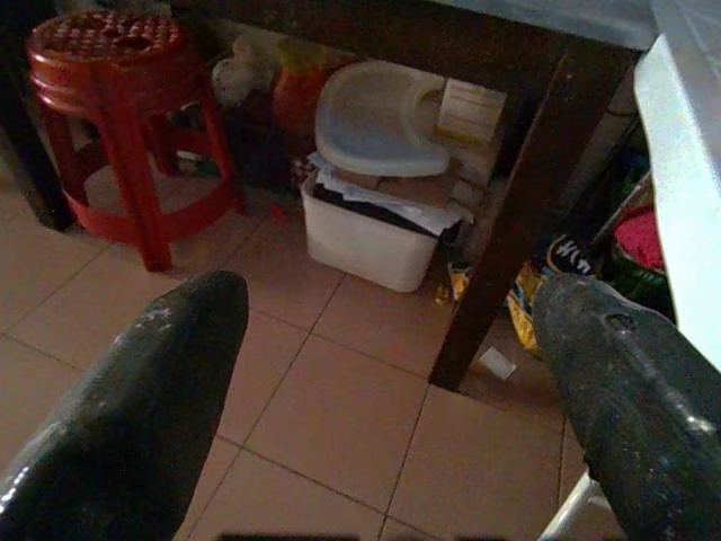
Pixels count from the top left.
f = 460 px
Operator: Is pixel (418, 485) less than 150 centimeters out from the lens? True or false?
Robot: true
Operator: Has pixel (205, 70) got more than 200 centimeters of space between it and the camera? True or false?
Robot: false
Operator: How far away from the viewer does pixel (406, 216) sit? Tell me briefly.
Robot: Around 91.9 centimeters.
